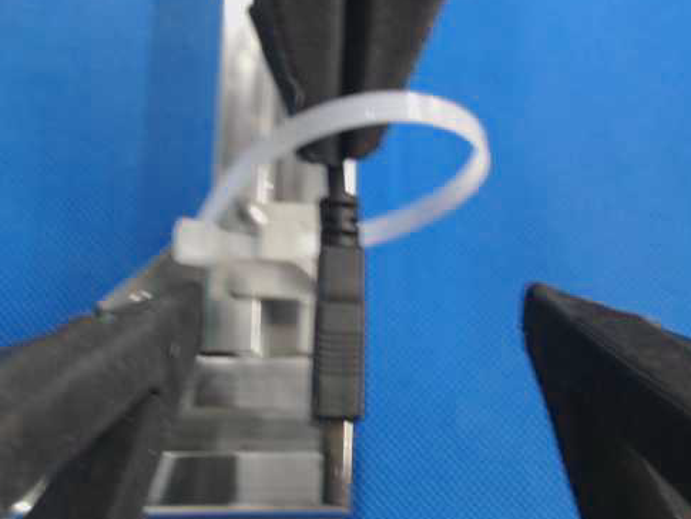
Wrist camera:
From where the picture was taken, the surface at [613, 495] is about 4.7 inches away.
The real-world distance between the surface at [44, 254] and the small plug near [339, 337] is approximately 3.9 inches.
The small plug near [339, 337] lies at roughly 5.3 inches from the camera.
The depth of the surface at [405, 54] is 5.0 inches.
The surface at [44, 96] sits 8.8 inches from the camera.
